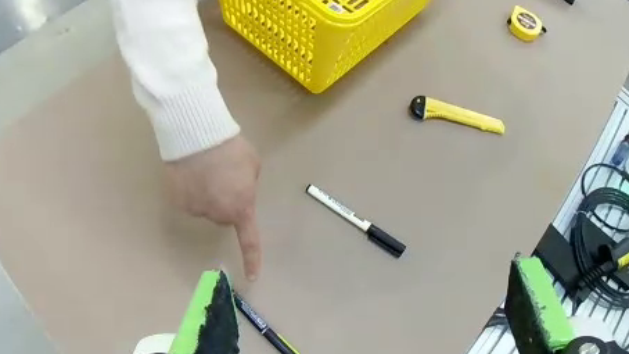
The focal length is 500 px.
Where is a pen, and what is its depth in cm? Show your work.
Position in the image: (385, 240)
Edge pixels: (306, 188), (402, 252)
Size in pixels = sqrt((402 - 306)**2 + (252 - 188)**2) = 115 px
Physical size ~ 13.6 cm
Distance from the camera = focal length * physical size / size in pixels = 500 * 13.6 / 115 = 59.1 cm
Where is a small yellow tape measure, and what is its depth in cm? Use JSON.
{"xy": [524, 22], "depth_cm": 84.0}
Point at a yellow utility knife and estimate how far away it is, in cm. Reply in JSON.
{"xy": [426, 108], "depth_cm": 68.7}
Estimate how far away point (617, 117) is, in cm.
101.9
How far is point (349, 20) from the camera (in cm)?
49.8
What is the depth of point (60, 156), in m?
0.541
